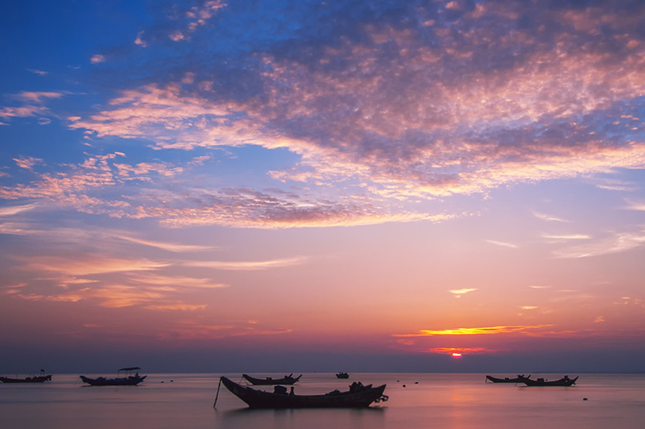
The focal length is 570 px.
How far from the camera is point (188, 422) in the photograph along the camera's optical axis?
27675mm

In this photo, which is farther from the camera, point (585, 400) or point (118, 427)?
point (585, 400)

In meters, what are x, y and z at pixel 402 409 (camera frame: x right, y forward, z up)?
(5.27, 36.74, -12.80)

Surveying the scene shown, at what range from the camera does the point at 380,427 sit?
25451mm

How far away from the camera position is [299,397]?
3417 cm

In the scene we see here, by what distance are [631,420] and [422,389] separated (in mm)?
48202

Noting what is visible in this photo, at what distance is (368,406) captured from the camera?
119ft

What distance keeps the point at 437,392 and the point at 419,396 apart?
327 inches

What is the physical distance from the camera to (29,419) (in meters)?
29.7

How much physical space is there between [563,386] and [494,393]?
22.6 metres

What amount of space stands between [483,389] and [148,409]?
47216mm

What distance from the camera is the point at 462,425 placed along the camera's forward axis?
2689 cm

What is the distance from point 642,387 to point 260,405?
64923 millimetres

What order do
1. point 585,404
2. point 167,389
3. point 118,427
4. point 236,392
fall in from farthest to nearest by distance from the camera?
point 167,389
point 585,404
point 236,392
point 118,427

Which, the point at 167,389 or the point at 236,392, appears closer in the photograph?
the point at 236,392

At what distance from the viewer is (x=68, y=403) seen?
42.8 m

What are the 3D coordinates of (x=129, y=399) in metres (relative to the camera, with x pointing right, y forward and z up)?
(-15.90, 48.13, -15.37)

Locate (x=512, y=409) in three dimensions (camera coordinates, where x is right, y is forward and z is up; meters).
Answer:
(12.46, 36.36, -12.89)

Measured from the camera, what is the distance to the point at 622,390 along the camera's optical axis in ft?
217

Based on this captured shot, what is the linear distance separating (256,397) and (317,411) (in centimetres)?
373

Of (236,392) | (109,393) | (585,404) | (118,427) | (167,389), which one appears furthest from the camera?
(167,389)

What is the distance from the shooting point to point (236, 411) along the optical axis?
33.4m

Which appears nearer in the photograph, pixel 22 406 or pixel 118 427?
pixel 118 427
